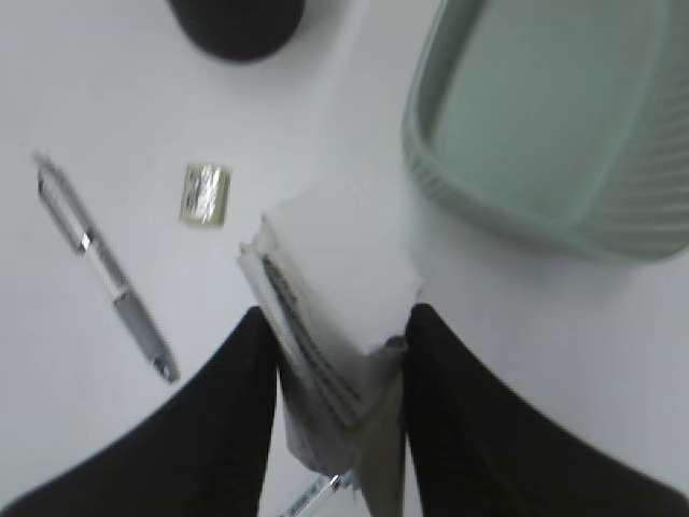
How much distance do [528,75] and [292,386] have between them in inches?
10.37

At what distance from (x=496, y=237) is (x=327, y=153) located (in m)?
0.11

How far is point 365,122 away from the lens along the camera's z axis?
307mm

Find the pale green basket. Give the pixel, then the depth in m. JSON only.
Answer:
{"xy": [537, 120], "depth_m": 0.314}

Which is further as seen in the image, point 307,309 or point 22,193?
point 22,193

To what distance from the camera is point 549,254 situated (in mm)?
312

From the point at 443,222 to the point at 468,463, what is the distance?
9.73 inches

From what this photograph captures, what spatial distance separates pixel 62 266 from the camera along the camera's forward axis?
299 millimetres

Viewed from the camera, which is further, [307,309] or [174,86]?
[174,86]

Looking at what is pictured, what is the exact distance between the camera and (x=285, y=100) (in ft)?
1.00

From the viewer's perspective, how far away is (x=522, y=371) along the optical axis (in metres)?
0.31

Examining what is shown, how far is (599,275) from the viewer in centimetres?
31.3

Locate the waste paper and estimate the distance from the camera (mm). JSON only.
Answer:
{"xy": [341, 265], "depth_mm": 110}

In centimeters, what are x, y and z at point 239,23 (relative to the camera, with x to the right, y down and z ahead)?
(-5.6, -11.2, 27.7)

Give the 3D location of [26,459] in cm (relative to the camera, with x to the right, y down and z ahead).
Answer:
(-17.7, 12.2, 29.4)

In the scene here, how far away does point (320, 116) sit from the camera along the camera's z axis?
12.06 inches

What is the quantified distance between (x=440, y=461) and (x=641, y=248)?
21.4 cm

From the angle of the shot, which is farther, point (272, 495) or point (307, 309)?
point (272, 495)

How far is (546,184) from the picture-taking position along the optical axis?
12.34 inches
